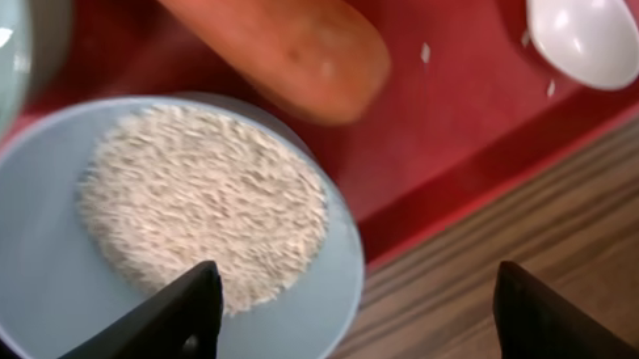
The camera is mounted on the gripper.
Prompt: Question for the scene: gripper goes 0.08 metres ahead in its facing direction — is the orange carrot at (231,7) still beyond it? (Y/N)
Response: N.

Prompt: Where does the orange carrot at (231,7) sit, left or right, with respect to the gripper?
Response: Left.

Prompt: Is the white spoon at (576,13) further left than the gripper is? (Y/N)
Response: N.

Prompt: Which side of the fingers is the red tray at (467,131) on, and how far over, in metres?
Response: Right by 0.045 metres.

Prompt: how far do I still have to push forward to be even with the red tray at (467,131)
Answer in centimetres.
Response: 8.8 centimetres.

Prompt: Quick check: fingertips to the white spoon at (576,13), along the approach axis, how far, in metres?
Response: 0.089 metres.

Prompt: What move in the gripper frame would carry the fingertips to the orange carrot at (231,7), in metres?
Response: Left by 0.036 metres; up by 0.051 metres; forward by 0.054 metres.

